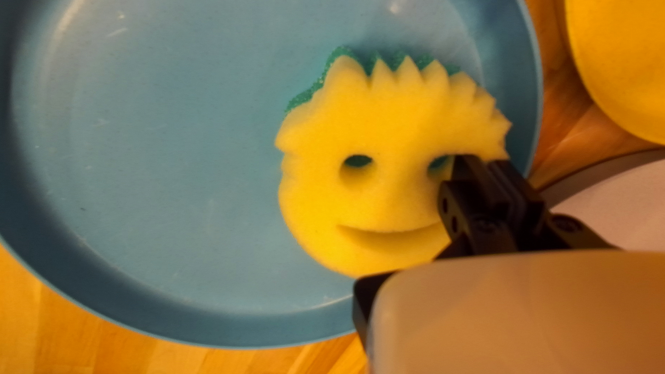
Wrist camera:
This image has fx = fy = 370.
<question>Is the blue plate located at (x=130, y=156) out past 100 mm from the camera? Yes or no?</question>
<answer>Yes.</answer>
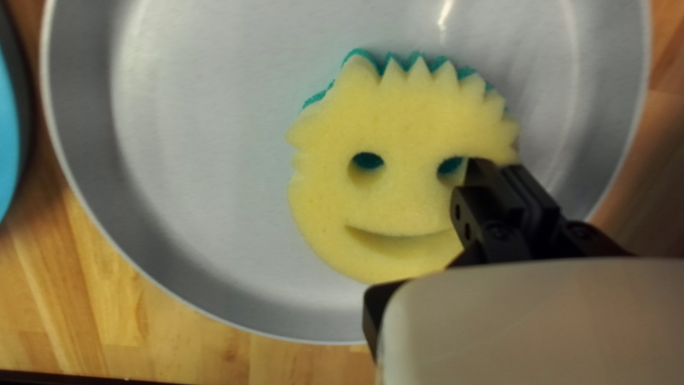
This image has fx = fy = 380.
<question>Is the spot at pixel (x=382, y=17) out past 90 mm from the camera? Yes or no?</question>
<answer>Yes.</answer>
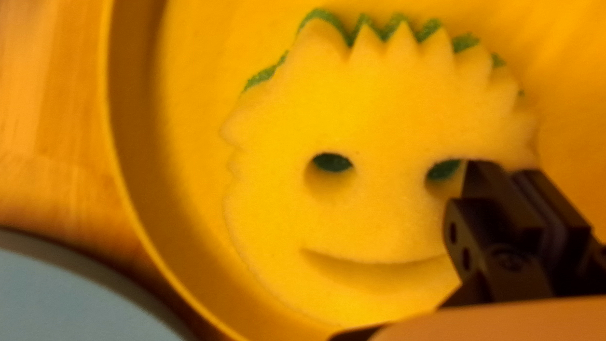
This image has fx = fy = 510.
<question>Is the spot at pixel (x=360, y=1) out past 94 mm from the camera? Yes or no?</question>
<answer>Yes.</answer>
